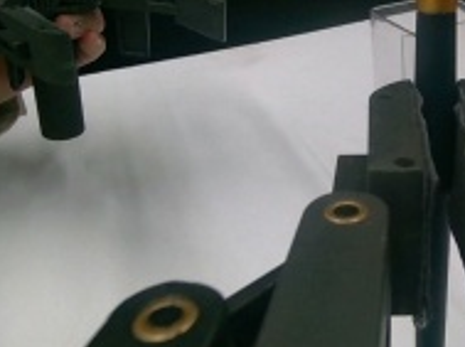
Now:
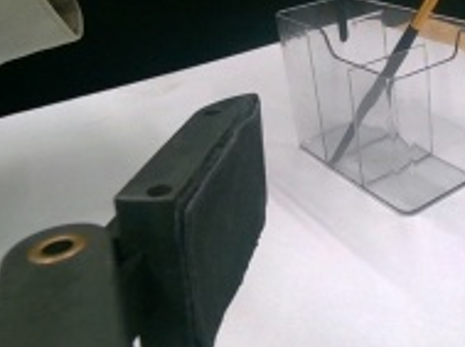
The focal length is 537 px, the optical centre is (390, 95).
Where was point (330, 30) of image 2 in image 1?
hidden
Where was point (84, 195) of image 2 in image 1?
[166, 171]
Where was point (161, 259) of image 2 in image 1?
on the gripper
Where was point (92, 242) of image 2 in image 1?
on the gripper
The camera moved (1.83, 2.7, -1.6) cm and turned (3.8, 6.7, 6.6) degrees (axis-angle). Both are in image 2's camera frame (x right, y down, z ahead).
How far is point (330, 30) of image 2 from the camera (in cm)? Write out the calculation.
Same point in image 1: hidden, so can't triangulate
Estimated depth ~ 36.1 cm
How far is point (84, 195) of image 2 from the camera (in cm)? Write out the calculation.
Same point in image 1: (166, 171)
Lens distortion: small
Without the rotation = (166, 171) rotated by (-3.8, -6.7, -6.6) degrees = (98, 244)
Shift in y = 244 - 195 = 49 px
Pixels from centre = 244 - 95 = 149 px
Depth = (focal length * move down - pixels from centre * move ahead) / shift = (537 * 2.7 - 149 * (-1.6)) / 49 = (1449.9 - (-238.4)) / 49 = 1688.3 / 49 = 34.5 cm
